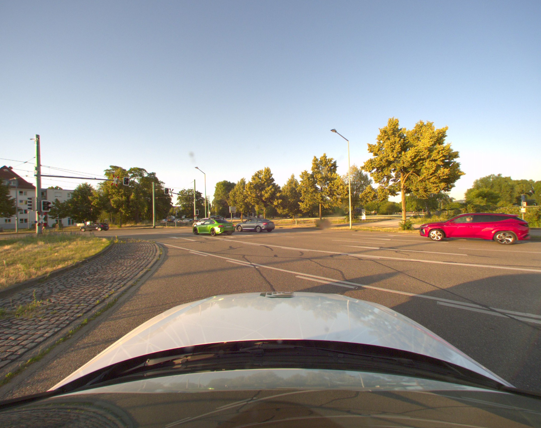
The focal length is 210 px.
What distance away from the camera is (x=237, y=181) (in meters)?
45.4

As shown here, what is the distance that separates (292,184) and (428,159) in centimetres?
2608

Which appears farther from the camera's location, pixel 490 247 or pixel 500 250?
pixel 490 247

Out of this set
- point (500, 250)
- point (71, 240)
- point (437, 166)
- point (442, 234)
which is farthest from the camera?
point (437, 166)

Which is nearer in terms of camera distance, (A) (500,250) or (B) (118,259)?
(B) (118,259)

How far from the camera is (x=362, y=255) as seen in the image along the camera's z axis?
788 cm

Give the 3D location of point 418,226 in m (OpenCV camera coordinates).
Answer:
(15.78, 1.29, 21.78)

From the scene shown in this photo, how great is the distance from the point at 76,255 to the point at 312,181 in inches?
886

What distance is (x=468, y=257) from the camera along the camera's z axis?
719cm

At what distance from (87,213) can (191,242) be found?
165ft

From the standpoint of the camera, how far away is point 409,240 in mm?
12230

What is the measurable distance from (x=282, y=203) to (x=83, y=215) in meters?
46.0

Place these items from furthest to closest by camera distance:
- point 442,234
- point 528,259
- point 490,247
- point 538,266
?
point 442,234 > point 490,247 > point 528,259 > point 538,266

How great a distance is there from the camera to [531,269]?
18.2 feet

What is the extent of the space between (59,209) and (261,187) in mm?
37619

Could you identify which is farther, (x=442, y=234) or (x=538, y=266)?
(x=442, y=234)

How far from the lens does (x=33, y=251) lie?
31.1ft

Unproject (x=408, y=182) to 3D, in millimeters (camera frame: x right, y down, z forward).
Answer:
(12257, -2748, 18178)

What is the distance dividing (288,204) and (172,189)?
1846 cm

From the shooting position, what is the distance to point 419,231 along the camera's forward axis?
56.6ft

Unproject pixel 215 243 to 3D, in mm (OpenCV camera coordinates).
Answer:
(-3159, 1700, 11968)

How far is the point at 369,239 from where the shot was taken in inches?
517

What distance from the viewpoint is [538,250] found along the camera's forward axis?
27.3 feet
